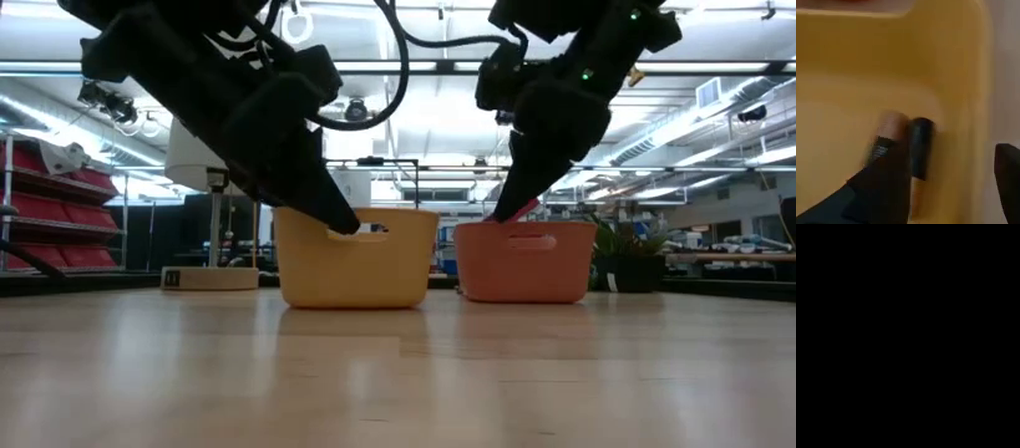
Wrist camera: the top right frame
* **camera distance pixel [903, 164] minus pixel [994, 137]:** -86 mm
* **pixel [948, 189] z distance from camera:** 158 mm
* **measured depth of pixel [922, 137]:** 164 mm
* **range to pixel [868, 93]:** 192 mm
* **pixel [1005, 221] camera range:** 155 mm
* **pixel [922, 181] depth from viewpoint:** 159 mm
